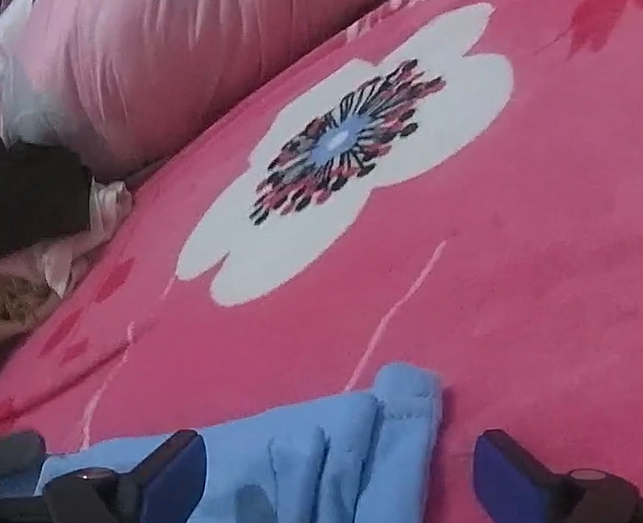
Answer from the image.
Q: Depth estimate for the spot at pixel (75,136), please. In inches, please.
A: 23.5 inches from the camera.
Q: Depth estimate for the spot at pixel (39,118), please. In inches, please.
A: 23.8 inches from the camera.
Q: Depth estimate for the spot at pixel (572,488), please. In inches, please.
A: 3.6 inches from the camera.
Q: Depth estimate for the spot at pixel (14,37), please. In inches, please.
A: 24.8 inches from the camera.
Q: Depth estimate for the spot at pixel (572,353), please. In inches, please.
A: 6.0 inches from the camera.
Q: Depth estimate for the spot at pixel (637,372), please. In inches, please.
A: 5.3 inches from the camera.
